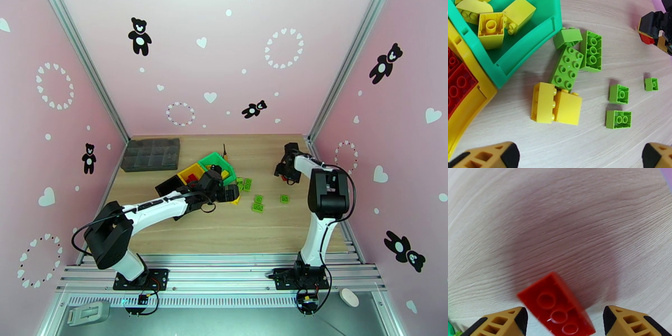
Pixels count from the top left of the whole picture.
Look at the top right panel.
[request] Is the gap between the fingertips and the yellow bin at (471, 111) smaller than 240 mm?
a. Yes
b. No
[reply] a
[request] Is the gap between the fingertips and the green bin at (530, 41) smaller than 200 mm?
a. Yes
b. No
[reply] a
